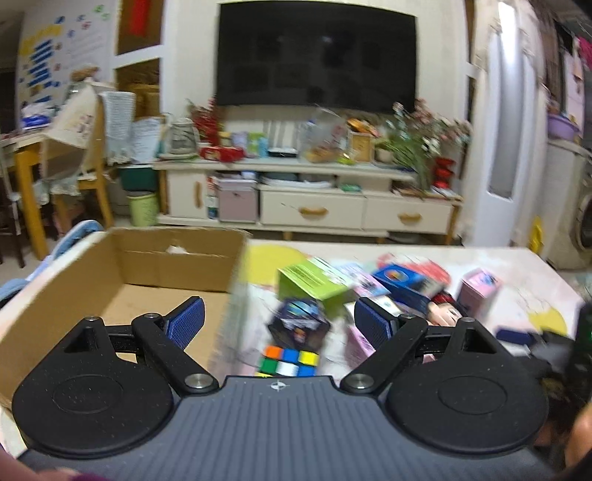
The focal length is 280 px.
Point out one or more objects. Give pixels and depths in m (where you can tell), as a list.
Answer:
- open cardboard box [122, 273]: 0.406 m
- dark patterned cube [299, 325]
- green box [314, 282]: 0.355 m

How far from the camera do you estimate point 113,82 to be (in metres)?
1.405

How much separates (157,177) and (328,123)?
0.970 meters

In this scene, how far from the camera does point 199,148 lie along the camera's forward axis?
1.403 metres

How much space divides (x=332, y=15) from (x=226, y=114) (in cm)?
84.9

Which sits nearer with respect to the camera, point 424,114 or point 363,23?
point 363,23

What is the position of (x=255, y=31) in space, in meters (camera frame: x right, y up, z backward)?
(-0.147, 1.117, -1.215)

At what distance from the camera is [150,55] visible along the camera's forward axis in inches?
52.25

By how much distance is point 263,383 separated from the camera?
6.0cm

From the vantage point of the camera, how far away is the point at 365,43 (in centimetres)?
119.0

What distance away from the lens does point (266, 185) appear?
1.347 metres

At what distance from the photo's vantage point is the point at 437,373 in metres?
0.056

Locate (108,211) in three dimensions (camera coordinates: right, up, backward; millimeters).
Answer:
(-988, 128, -1354)

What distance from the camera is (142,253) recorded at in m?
0.399

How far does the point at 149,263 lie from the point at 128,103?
137.4cm

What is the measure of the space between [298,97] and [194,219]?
34.36 inches

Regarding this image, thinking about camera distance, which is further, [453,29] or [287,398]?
[453,29]
